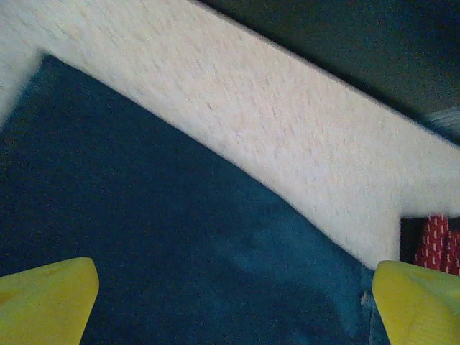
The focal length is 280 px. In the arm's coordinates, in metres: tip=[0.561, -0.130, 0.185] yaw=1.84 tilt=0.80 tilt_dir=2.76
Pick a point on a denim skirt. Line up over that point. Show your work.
Denim skirt: pixel (165, 237)
Going straight down, the gripper lands at: (131, 235)
Offset right in the image ≈ 0.029 m
Offset up in the image ≈ -0.002 m
Image right, in the arm's axes = (cos(yaw), sin(yaw)) = (cos(1.84), sin(1.84)) = (-0.266, 0.964)
Image up, in the arm's axes = (-sin(yaw), cos(yaw)) = (-0.964, -0.266)
Move = offset right · image right + offset up · image up = 0.029 · (-0.266, 0.964) + (-0.002) · (-0.964, -0.266) = (-0.006, 0.028) m
Goal = tip + move = (0.561, -0.130) + (-0.006, 0.028) = (0.555, -0.102) m
Length of the move = √((-0.006)² + 0.028²) = 0.029 m
Lined up before the move (within 0.02 m)? 0.029 ≥ 0.02, so no
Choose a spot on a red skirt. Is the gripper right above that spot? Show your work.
Red skirt: pixel (437, 241)
Going straight down, the gripper lands at: (131, 235)
Offset right in the image ≈ 0.415 m
Offset up in the image ≈ -0.021 m
Image right, in the arm's axes = (cos(yaw), sin(yaw)) = (cos(1.84), sin(1.84)) = (-0.266, 0.964)
Image up, in the arm's axes = (-sin(yaw), cos(yaw)) = (-0.964, -0.266)
Move = offset right · image right + offset up · image up = 0.415 · (-0.266, 0.964) + (-0.021) · (-0.964, -0.266) = (-0.090, 0.406) m
Goal = tip + move = (0.561, -0.130) + (-0.090, 0.406) = (0.471, 0.276) m
Length of the move = √((-0.090)² + 0.406²) = 0.416 m
Lined up (within 0.02 m)? 0.416 ≥ 0.02, so no
